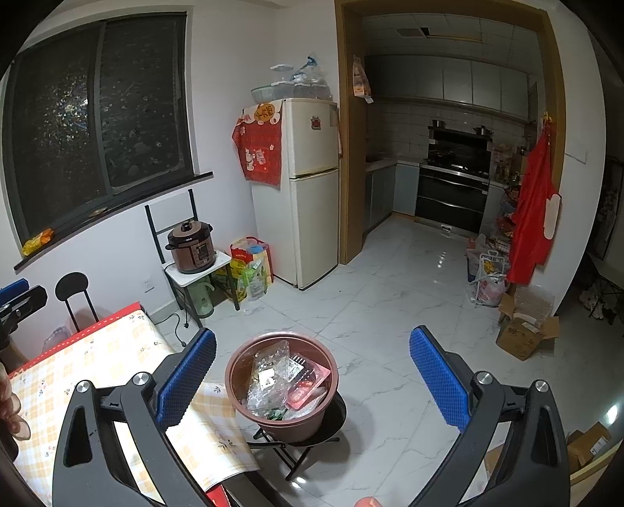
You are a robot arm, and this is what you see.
Of the black folding stool at [332, 426] and the pink tray at [307, 389], which sits deeper in the scene?
Answer:
The black folding stool
What's nearer the camera in this picture, pixel [426, 298] or pixel [141, 185]?
Answer:
Pixel [141, 185]
Estimate, in the real 3D scene, the distance from the pink tray at [307, 389] to the black folding stool at [332, 426].
Answer:
Around 0.24 metres
